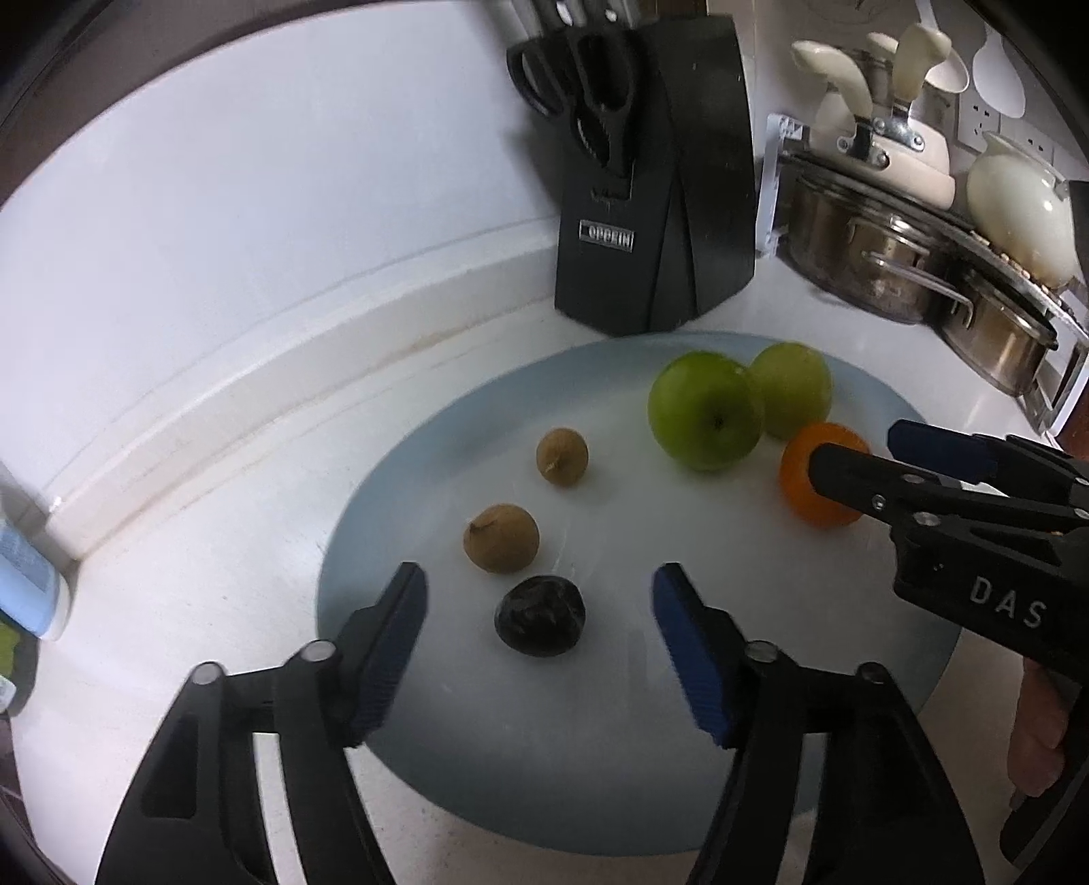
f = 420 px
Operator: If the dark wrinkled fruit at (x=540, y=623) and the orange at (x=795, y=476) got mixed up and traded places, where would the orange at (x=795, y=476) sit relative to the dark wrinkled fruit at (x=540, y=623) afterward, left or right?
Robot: left
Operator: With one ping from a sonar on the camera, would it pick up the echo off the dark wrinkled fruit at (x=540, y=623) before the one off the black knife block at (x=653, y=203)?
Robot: yes
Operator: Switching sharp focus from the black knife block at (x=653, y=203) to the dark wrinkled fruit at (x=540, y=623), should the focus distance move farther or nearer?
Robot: nearer
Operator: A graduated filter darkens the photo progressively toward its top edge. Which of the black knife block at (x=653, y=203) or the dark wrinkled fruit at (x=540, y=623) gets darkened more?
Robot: the black knife block
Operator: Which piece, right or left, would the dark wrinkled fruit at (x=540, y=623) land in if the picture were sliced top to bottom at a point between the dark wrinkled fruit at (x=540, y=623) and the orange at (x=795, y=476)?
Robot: left
